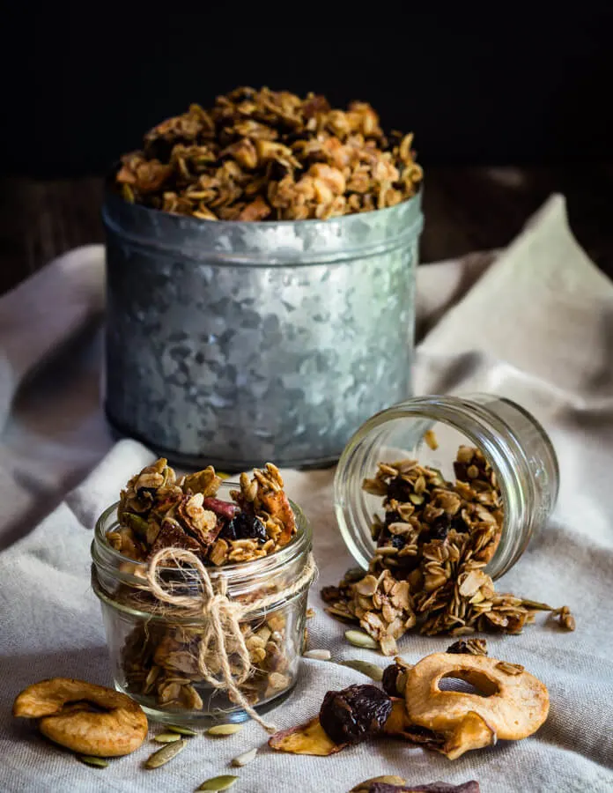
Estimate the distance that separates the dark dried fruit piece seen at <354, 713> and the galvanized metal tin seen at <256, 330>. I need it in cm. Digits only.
21.2
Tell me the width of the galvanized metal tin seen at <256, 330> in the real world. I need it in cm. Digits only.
12.9
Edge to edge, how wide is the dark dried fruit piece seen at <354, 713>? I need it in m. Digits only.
0.023
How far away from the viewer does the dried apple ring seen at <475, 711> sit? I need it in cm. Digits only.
55.3
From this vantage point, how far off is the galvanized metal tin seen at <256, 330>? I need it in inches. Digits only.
28.4
